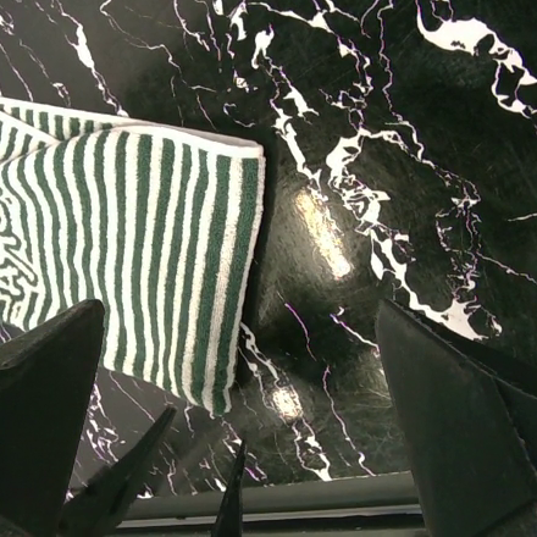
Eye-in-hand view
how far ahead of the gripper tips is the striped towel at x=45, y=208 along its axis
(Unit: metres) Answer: 0.176 metres
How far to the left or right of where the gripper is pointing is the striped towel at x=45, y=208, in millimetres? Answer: left by 148 millimetres
